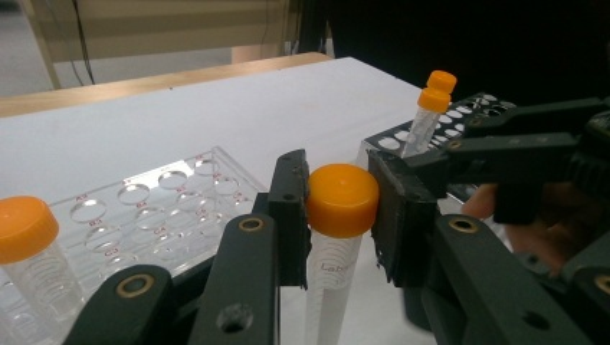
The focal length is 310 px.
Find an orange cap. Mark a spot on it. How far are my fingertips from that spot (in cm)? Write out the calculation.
Where the fingertips would meet: at (332, 178), depth ≈ 11.2 cm
Orange cap: at (28, 223), depth ≈ 9.9 cm
Forward = object depth − fingertip depth = 9.9 − 11.2 = -1.3 cm
Right of the fingertips ≈ -9.9 cm
Down from the fingertips ≈ 1.4 cm
Straight-line distance = √(forward² + right² + down²) = √((-1.3)² + (-9.9)² + 1.4²) = 10.1 cm
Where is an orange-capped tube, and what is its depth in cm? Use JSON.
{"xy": [331, 216], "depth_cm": 8.8}
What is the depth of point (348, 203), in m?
0.09
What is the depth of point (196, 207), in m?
0.18
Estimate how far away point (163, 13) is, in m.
1.41
